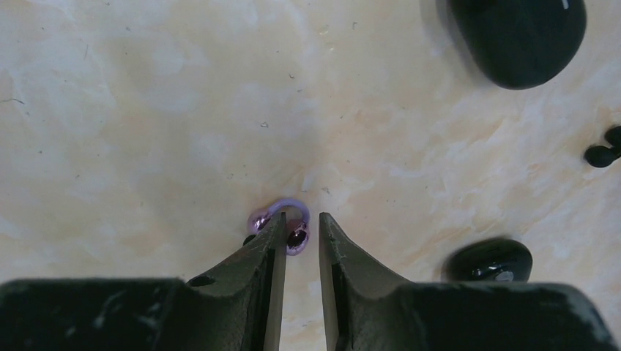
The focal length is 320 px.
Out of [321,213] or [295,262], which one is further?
[295,262]

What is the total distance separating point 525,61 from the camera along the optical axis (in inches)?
4.75

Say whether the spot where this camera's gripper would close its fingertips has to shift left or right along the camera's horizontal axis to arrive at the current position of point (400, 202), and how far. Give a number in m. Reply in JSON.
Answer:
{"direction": "right", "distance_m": 0.053}

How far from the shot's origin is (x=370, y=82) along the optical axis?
0.441 feet

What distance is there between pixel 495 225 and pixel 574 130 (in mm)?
69

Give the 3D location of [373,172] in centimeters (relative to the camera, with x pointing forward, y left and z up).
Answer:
(15.9, -3.1, 0.3)

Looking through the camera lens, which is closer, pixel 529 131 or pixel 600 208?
pixel 529 131

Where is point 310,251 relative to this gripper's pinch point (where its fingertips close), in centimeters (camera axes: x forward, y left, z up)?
(2.9, -0.4, -2.1)

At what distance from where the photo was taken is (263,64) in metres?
0.12

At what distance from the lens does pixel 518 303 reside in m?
0.03

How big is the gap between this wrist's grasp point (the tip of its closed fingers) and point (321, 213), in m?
0.01

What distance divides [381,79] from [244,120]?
0.198 feet

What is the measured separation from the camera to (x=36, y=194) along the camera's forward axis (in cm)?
12.7

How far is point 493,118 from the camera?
0.518 feet

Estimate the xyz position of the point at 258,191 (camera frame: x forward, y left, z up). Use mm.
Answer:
(150, 25, -6)

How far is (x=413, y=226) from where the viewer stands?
0.607 feet

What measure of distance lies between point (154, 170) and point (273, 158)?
5.1 cm

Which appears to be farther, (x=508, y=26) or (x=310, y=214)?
(x=310, y=214)

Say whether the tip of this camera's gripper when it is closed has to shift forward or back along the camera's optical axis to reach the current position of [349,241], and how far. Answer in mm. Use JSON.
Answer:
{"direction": "back", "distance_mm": 40}

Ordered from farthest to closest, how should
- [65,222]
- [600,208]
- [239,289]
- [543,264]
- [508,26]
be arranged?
[543,264] > [600,208] > [65,222] > [508,26] > [239,289]

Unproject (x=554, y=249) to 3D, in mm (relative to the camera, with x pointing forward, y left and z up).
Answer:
(231, -180, -53)

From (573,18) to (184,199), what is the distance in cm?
17.1

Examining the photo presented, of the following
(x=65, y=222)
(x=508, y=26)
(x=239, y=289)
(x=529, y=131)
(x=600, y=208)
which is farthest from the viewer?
(x=600, y=208)

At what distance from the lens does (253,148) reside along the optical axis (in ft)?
0.45

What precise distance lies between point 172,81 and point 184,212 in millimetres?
60

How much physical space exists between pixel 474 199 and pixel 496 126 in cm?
4.5

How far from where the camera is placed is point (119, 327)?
31 millimetres
